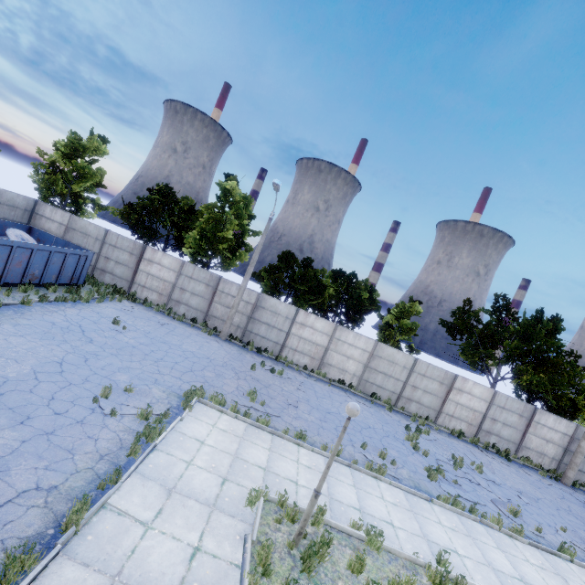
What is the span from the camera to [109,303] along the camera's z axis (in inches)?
677

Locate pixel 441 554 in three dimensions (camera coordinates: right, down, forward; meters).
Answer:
(3.88, 6.84, 7.64)

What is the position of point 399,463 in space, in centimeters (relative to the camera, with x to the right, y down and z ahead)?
(452, 722, 1232)

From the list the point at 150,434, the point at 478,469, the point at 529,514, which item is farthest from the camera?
the point at 478,469

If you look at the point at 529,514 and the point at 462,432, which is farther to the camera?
the point at 462,432

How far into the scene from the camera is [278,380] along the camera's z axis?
52.5 ft

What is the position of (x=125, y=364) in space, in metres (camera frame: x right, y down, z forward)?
(-6.41, 2.76, 11.23)

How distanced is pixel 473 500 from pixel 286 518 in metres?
9.13

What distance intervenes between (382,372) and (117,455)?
55.1ft

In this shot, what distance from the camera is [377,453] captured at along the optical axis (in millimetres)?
12375

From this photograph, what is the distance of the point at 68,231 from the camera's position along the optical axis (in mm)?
20719

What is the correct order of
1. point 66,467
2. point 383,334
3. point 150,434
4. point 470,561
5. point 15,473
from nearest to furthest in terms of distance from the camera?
1. point 15,473
2. point 66,467
3. point 150,434
4. point 470,561
5. point 383,334

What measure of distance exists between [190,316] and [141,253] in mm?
5577

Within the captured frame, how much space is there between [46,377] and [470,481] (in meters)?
17.3

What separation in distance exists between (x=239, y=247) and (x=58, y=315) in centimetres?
1176

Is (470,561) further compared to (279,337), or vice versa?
(279,337)

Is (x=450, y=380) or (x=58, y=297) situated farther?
(x=450, y=380)

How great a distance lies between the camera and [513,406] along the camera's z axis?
1984 cm

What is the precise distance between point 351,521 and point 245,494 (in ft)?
10.0

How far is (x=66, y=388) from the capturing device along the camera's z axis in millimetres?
8516

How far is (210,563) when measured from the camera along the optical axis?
5445mm

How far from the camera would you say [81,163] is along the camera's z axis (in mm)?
22516

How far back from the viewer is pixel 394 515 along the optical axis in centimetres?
893
